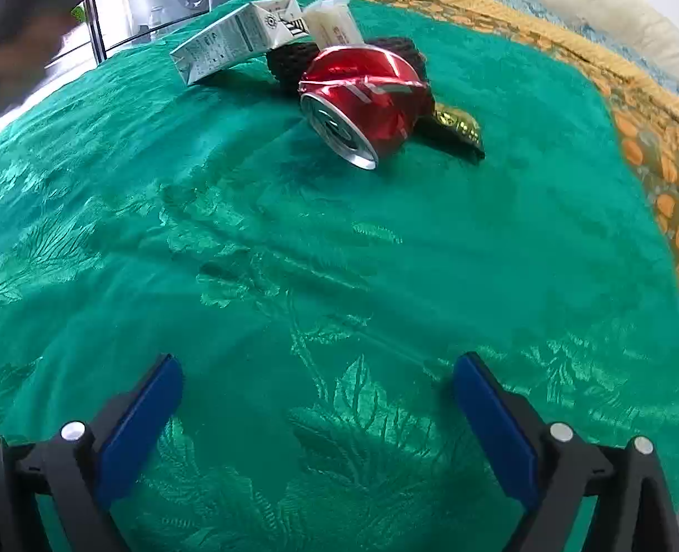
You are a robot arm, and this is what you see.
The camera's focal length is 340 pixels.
**Question:** which of the white milk carton at (238, 40) and the green cloth at (260, 263) does the camera see from farther away
**Answer:** white milk carton

**Question:** Can you see whether the pale wrapper at (333, 24) or the crushed red can at (366, 107) is farther from the camera?
**Answer:** pale wrapper

**Question:** The point at (96, 368) vs the gold wrapper at (455, 124), which is nearer the lens?
**Answer:** point at (96, 368)

**Question:** camera to the point at (559, 225) longer than camera to the point at (404, 104)?
**Answer:** Yes

